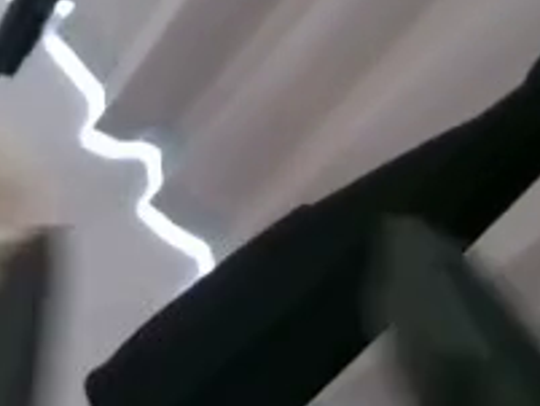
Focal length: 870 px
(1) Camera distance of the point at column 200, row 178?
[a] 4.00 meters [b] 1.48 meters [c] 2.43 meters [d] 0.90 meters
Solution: [b] 1.48 meters
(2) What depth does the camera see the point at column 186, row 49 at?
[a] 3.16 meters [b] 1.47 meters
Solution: [b] 1.47 meters
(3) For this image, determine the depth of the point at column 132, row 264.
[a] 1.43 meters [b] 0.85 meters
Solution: [a] 1.43 meters
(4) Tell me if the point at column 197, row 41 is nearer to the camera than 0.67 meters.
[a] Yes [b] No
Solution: [b] No
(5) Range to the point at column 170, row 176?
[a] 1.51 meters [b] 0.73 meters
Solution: [a] 1.51 meters
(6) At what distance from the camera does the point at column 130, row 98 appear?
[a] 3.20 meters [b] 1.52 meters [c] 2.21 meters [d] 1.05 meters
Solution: [b] 1.52 meters
